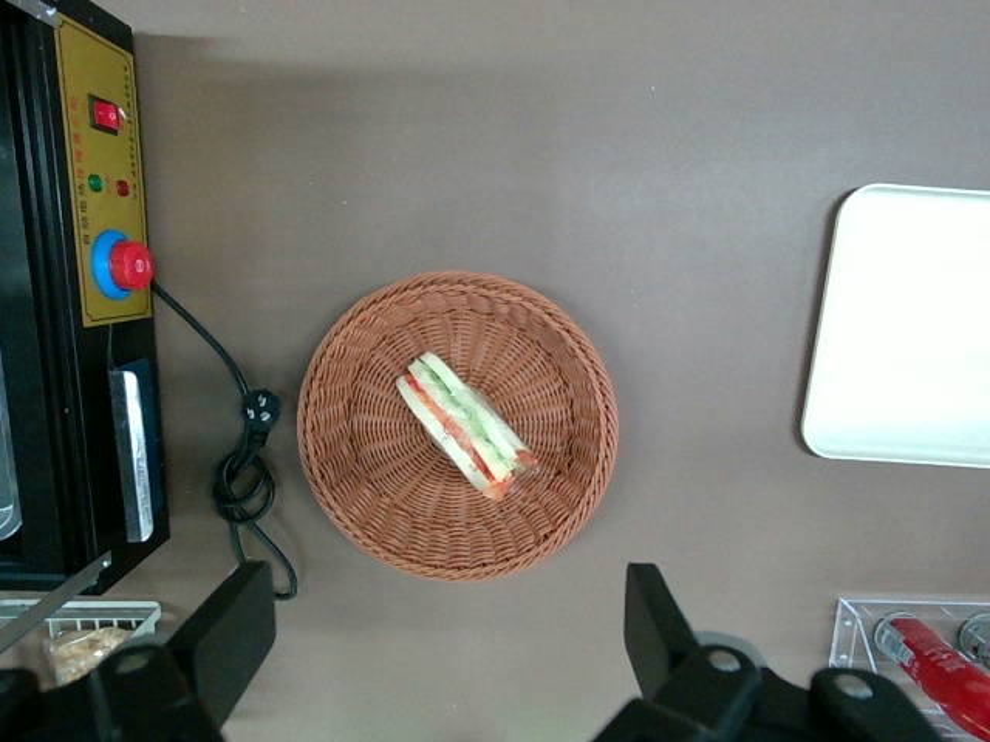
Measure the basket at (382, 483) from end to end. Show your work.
True size ≈ 28.9 cm
Edge pixels: (299, 426), (616, 426)
Apparent size = 616 - 299 = 317 px
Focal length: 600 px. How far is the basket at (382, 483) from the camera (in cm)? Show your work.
Depth = focal length * true size / apparent size = 600 * 28.9 / 317 = 54.7 cm
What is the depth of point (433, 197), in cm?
56.3
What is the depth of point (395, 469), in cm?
60.1
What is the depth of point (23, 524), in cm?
47.0
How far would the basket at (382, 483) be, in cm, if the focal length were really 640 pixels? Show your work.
Depth = focal length * true size / apparent size = 640 * 28.9 / 317 = 58.3 cm
